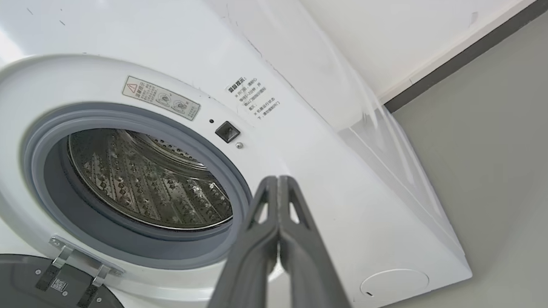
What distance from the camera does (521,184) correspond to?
0.535 meters

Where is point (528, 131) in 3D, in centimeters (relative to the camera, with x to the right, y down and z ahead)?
(51.6, -4.7, 59.0)

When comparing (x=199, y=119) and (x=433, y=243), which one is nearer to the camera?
(x=199, y=119)

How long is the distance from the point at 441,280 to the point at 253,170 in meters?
0.377

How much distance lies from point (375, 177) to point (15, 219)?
0.577m

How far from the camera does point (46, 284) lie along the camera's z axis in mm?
479

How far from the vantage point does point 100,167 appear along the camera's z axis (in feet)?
2.025

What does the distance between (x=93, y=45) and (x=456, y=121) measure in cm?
78.4

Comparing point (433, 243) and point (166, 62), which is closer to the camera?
point (166, 62)

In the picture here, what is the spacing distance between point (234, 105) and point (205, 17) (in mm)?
85

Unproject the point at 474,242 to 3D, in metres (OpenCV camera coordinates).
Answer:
(0.370, 0.164, 0.531)

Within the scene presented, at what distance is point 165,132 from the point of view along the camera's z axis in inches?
14.10

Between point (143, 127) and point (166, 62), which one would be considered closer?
point (166, 62)

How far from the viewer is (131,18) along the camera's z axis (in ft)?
0.868

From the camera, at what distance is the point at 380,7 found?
2.570 ft

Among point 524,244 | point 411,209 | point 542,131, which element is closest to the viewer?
point 411,209

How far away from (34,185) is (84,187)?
101 millimetres

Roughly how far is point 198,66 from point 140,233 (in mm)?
429

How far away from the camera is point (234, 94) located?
0.990ft

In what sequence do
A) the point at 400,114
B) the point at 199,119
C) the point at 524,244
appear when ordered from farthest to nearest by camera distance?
the point at 400,114 > the point at 524,244 > the point at 199,119

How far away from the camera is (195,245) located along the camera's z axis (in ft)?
1.830

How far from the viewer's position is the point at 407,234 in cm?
41.6

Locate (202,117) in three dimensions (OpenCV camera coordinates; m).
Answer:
(-0.082, -0.042, 0.346)
